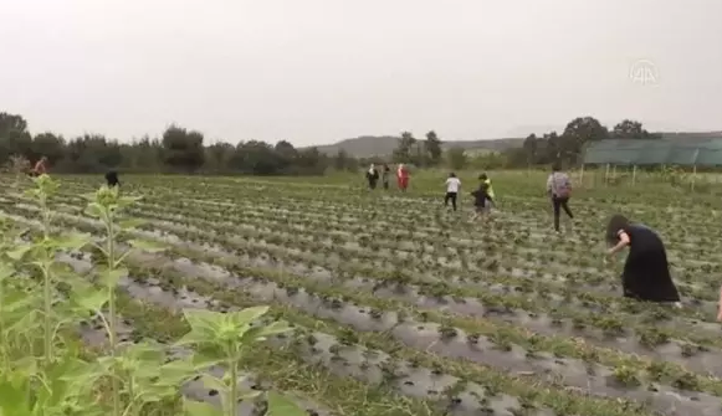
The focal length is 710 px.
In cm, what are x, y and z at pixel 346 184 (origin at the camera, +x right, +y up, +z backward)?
(-70, 110, -3344)

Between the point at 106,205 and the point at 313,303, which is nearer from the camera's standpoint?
the point at 106,205

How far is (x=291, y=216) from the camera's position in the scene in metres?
16.5

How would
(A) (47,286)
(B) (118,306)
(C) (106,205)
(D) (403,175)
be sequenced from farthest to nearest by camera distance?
1. (D) (403,175)
2. (B) (118,306)
3. (A) (47,286)
4. (C) (106,205)

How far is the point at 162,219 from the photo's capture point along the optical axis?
48.8 ft

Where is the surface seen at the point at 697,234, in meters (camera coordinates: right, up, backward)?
(6.54, -0.51, -13.99)

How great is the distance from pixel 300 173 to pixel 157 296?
35439 mm

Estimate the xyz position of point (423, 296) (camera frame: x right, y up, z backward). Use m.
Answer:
(0.66, -0.94, -7.59)

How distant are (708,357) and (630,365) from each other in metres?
0.74

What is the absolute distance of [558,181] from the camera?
13.1 meters

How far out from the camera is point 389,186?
3102 centimetres

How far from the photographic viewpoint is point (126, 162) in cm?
4104

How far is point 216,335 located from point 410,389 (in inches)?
131

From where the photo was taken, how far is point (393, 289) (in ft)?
26.0

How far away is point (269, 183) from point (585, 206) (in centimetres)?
1699

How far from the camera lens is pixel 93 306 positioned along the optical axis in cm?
179

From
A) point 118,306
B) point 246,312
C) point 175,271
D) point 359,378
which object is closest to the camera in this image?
point 246,312

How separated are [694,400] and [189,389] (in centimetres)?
312

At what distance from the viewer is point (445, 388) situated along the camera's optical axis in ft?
14.7

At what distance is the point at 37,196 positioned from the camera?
2.66 m

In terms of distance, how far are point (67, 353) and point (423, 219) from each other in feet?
45.6

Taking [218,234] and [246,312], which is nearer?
[246,312]

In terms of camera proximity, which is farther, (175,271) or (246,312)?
(175,271)
